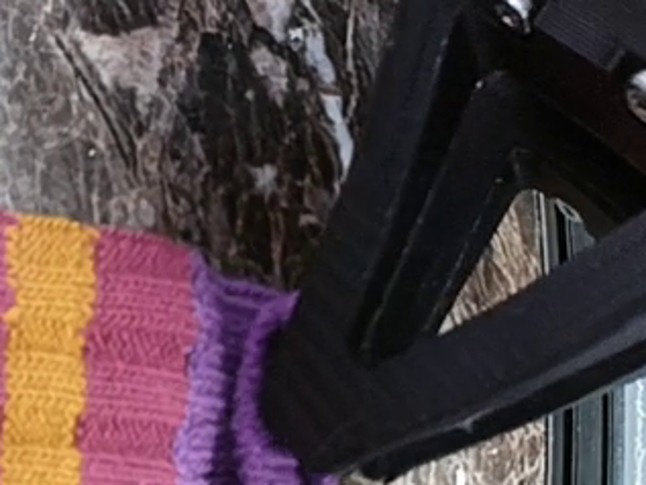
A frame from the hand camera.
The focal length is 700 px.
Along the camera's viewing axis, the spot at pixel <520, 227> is 17.8 cm out.
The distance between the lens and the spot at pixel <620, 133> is 8.3 cm.
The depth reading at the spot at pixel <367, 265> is 9.5 cm.
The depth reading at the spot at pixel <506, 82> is 10.1 cm.
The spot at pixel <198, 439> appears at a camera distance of 9.0 cm.
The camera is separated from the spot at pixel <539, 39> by 8.8 cm.
